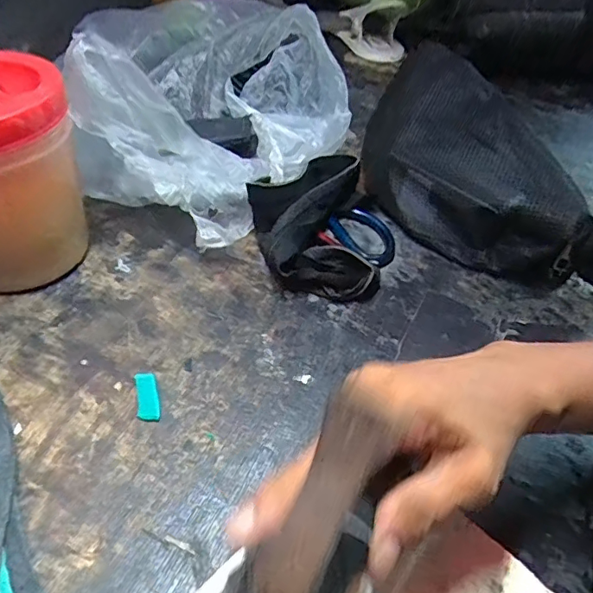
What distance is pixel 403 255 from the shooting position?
1.561ft

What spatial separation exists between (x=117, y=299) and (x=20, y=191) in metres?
0.10

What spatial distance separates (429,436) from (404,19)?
75.9cm

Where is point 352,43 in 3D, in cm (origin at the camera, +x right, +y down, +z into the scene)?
(8.6, -38.8, 78.7)

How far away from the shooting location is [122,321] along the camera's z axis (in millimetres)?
388

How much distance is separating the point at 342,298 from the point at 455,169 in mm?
168

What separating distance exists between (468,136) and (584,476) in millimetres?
300

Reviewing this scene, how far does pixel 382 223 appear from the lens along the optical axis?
0.49m

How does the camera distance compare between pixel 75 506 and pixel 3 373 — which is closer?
pixel 75 506

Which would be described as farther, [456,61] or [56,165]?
[456,61]

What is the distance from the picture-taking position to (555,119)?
678 millimetres

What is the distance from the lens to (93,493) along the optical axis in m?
0.30

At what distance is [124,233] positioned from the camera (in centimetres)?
45.8

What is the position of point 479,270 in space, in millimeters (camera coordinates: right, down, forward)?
(165, -23, 462)

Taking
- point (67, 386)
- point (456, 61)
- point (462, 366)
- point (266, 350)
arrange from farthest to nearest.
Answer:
point (456, 61) > point (266, 350) > point (67, 386) > point (462, 366)

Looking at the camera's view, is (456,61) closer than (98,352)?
No

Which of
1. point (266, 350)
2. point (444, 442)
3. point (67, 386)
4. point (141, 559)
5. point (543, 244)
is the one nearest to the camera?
point (444, 442)

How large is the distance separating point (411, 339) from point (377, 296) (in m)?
0.05

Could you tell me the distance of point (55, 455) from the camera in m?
0.31

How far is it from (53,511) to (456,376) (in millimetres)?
232

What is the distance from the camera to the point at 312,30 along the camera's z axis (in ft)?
1.86

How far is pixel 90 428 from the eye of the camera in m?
0.33

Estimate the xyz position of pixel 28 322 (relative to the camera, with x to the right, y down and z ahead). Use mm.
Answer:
(-199, 20, 381)
